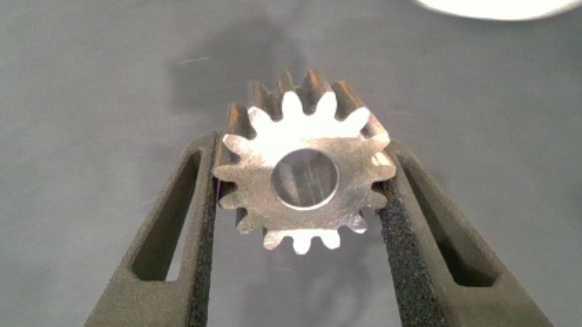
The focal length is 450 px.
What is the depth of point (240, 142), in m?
0.100
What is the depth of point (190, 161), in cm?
10.6
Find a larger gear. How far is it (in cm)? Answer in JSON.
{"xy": [302, 193], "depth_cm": 10.7}
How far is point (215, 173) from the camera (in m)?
0.102
